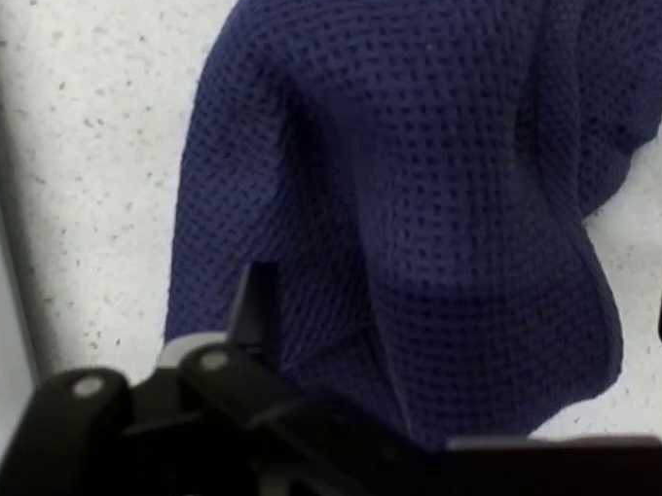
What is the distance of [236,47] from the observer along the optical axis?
18.2 centimetres

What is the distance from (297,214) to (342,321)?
0.047 m

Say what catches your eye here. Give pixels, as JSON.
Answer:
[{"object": "blue cloth", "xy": [428, 88]}]

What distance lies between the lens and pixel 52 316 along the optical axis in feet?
0.827

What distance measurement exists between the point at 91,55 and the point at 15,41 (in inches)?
0.88

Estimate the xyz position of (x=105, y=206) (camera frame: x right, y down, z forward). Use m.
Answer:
(-0.075, -0.014, 0.238)

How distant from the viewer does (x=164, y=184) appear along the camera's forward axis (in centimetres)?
23.8

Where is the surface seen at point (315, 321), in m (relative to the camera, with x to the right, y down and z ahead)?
(-0.005, 0.024, 0.233)

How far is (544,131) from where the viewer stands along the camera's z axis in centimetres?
20.0

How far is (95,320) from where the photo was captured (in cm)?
25.5

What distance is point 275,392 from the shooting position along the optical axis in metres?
0.103

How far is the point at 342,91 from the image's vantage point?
6.65 inches

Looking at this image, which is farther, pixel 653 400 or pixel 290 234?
pixel 653 400

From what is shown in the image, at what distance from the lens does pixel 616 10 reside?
0.707 ft

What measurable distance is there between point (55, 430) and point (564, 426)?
0.838ft

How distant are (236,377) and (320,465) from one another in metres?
0.026

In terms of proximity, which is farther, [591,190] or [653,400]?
[653,400]

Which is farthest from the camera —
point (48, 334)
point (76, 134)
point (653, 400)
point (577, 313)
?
point (653, 400)
